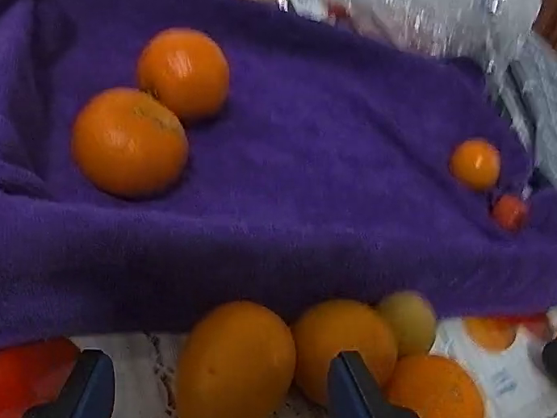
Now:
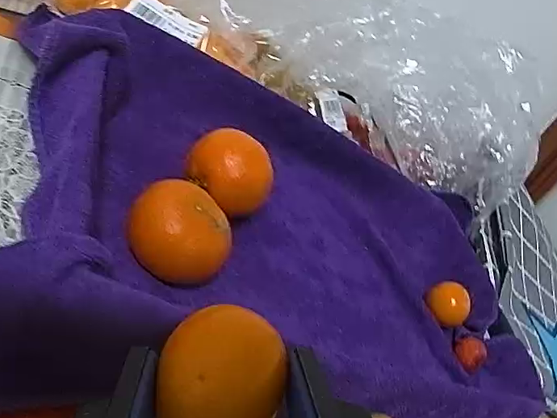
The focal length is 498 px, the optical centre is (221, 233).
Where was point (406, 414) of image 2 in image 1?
[438, 288]
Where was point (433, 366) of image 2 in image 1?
[467, 233]
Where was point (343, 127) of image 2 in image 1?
[322, 16]
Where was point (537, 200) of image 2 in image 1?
out of view
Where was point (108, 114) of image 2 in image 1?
[51, 57]
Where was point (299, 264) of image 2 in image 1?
[289, 153]
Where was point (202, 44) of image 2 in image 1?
out of view
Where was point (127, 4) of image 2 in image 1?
out of view
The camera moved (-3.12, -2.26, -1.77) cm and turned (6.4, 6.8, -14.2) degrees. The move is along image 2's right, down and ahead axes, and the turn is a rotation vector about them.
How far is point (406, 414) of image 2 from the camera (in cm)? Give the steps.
Same point in image 1: (438, 288)
Lens distortion: too large to triangulate
Estimated depth ≈ 20.3 cm
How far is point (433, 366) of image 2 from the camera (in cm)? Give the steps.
Same point in image 1: (467, 233)
Lens distortion: too large to triangulate
Estimated depth ≈ 28.0 cm
